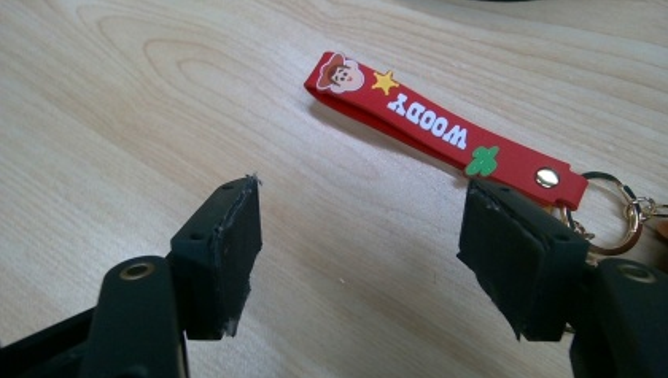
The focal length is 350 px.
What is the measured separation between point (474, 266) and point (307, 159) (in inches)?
2.92

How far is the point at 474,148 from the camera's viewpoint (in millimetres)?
127

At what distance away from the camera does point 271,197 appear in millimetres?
134

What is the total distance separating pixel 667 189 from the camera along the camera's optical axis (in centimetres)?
12.7

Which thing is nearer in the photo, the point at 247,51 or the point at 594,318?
the point at 594,318

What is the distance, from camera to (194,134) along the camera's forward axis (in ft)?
0.474

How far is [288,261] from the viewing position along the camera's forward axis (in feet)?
0.414

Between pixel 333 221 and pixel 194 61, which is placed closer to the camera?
pixel 333 221

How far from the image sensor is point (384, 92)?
13.0cm

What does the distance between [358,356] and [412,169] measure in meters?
0.070

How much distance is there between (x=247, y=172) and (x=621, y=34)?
17.0cm

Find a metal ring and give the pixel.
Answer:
(614, 213)

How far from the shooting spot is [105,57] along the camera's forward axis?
15.9 cm

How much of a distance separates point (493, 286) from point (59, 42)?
0.210 m

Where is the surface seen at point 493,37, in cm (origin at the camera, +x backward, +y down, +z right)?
(-15.1, -6.7, 7.0)

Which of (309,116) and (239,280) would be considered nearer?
(239,280)

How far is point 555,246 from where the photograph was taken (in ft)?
0.216

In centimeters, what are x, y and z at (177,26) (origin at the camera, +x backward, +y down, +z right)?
(-16.3, -7.7, -7.4)

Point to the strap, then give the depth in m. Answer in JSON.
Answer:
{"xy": [444, 131], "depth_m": 0.130}
